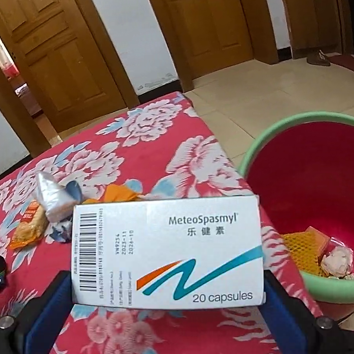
Input: For my lab report, what is the width of the white medicine box at (167, 252)? Round it. Don't use digits.
Output: Five centimetres
Input: What's the distance from my viewpoint to the white medicine box at (167, 252)? Round it. Don't use digits.
Output: Ten centimetres
